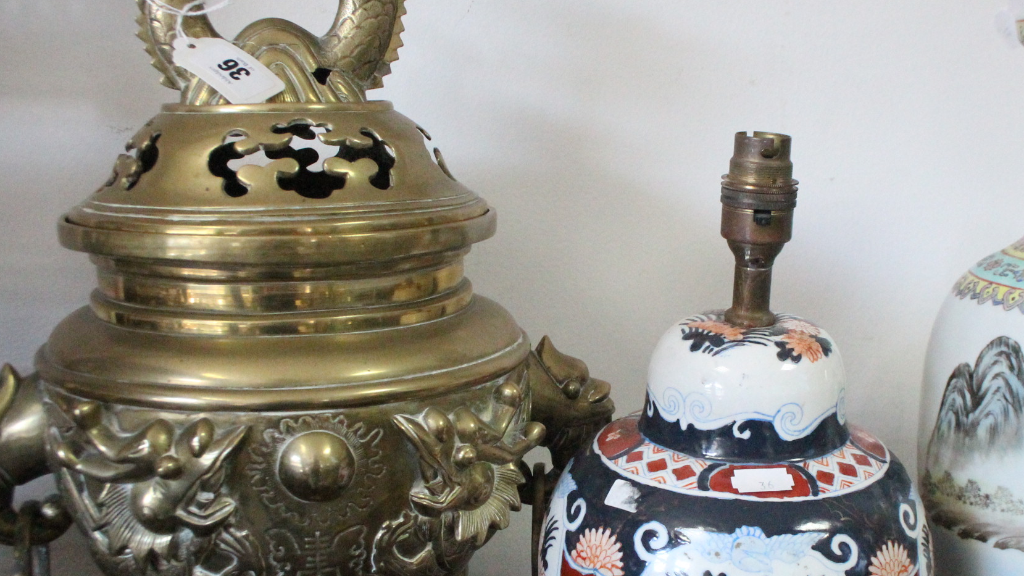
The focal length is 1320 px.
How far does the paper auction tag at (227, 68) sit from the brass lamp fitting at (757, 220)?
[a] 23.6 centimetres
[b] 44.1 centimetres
[a]
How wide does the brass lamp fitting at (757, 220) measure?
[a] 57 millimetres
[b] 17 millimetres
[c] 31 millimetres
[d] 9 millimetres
[c]
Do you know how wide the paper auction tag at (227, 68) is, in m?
0.020 metres.
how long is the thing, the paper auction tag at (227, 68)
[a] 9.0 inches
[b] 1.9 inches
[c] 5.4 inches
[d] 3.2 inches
[b]
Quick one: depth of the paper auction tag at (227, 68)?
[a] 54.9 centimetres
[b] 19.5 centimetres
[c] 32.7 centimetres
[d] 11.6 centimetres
[a]
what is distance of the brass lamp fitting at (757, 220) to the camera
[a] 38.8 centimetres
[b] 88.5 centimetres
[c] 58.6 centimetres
[c]
